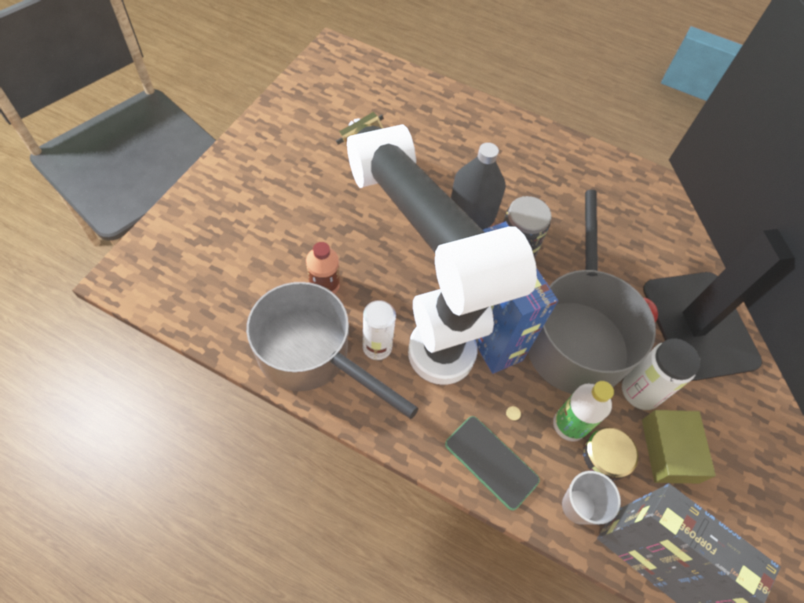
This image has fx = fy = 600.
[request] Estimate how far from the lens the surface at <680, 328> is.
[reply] About 1.158 m.
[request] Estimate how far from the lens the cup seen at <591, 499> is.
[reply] About 0.993 m.
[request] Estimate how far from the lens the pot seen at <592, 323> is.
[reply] About 1.157 m.
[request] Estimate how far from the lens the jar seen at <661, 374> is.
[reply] About 0.969 m.
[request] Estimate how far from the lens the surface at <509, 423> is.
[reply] About 1.053 m.
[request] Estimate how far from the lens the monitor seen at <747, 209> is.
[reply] About 1.005 m.
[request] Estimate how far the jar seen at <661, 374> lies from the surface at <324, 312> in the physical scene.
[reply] Approximately 0.593 m.
